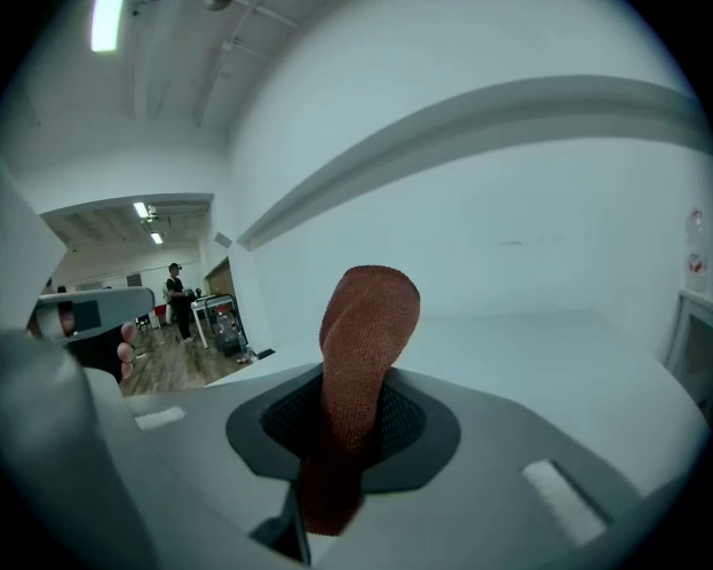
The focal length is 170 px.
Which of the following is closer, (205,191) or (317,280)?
(317,280)

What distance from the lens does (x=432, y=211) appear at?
58.2cm

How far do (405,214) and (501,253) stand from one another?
38.0 cm

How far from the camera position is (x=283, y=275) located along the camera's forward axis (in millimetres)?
1331

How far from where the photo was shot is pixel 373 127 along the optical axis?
486 millimetres

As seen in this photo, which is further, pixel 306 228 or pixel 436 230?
pixel 306 228

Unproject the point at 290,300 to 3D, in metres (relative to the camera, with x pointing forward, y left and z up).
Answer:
(1.341, 0.537, -0.127)

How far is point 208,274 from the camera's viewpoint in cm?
349.9

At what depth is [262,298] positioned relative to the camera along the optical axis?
1.72m

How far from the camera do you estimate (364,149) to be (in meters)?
0.59

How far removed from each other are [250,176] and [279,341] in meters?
1.58

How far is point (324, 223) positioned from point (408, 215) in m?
0.49

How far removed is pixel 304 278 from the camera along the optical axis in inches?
45.26

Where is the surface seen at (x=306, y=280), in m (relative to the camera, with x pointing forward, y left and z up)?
(1.144, 0.343, 0.027)

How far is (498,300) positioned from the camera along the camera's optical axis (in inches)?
19.75

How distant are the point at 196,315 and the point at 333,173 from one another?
2744 mm

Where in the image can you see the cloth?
(370,325)

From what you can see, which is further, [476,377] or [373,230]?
[373,230]
